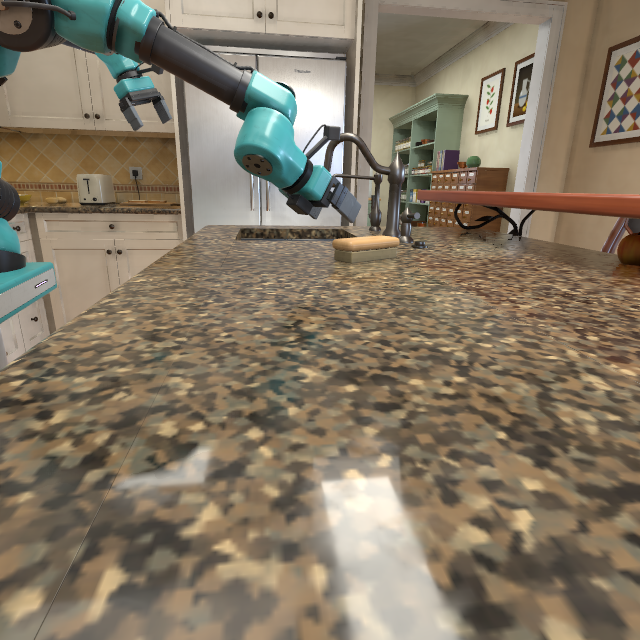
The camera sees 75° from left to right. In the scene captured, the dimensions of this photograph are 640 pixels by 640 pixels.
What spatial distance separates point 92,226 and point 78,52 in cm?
101.6

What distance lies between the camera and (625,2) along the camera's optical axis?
2.81 meters

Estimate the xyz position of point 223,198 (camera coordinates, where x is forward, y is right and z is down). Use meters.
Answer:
(2.458, -0.570, -0.718)

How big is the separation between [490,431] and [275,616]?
161 mm

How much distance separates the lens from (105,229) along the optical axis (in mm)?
2511

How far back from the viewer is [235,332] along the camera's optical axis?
0.40 meters

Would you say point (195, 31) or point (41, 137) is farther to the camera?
point (41, 137)

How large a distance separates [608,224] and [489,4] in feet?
5.81

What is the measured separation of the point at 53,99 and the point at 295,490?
3.15 metres

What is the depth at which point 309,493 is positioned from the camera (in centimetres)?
19.2

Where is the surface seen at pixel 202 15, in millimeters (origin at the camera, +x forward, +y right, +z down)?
(2171, -613, -1589)

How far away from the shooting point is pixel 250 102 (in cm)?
65.7

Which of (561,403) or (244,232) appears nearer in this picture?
(561,403)

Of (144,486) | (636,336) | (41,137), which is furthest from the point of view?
(41,137)

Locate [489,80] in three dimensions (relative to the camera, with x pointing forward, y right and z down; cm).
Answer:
(447.1, 182.1, -257.4)

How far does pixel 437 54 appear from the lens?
5.44 meters

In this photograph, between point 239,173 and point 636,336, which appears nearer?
point 636,336

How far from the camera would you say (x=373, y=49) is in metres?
2.92

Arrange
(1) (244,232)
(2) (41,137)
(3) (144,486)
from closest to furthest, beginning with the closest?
1. (3) (144,486)
2. (1) (244,232)
3. (2) (41,137)

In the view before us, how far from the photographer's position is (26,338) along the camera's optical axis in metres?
2.37

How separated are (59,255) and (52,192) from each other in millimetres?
722

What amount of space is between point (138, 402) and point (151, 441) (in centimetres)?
5.0

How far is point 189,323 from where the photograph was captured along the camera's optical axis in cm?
42.6
